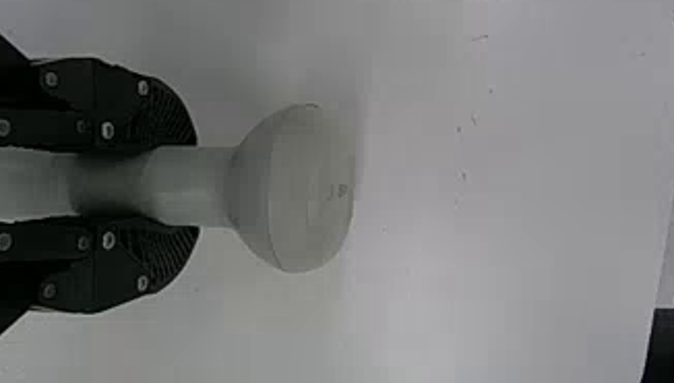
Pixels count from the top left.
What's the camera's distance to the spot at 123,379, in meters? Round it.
0.22 m

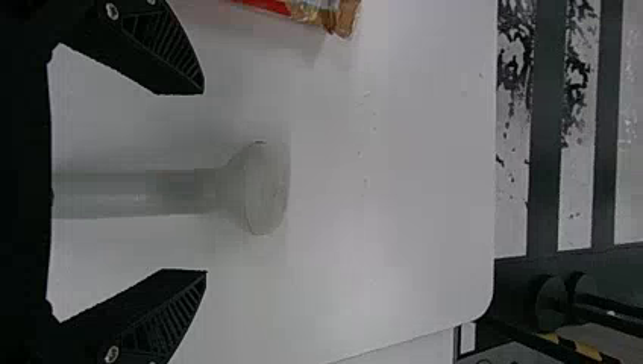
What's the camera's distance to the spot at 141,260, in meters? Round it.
0.24 m

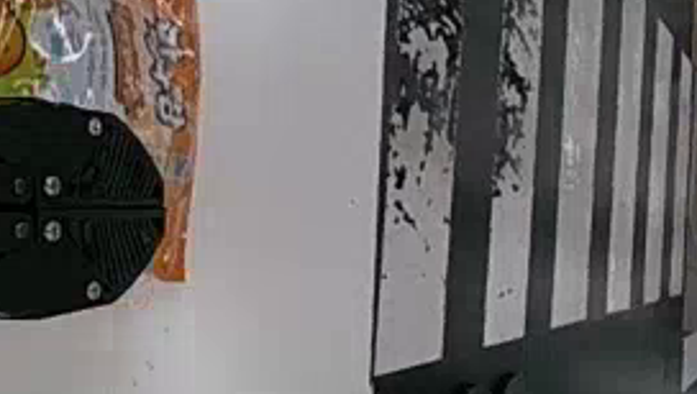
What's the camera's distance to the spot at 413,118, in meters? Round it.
1.86 m

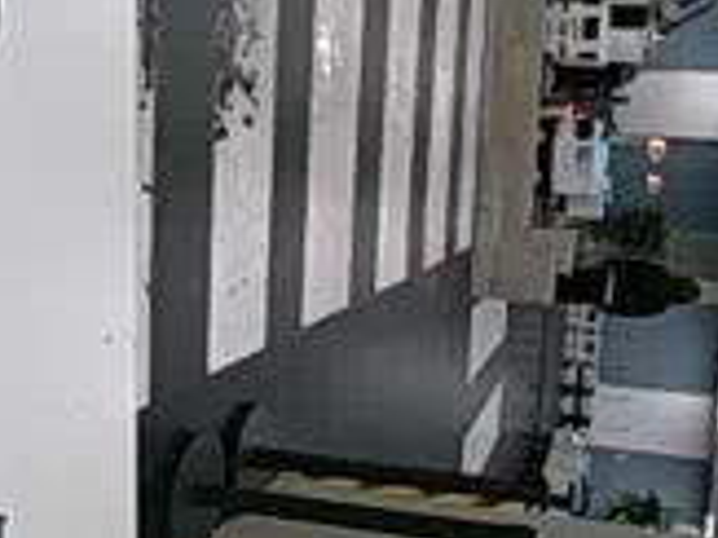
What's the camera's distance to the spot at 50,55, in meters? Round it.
0.50 m

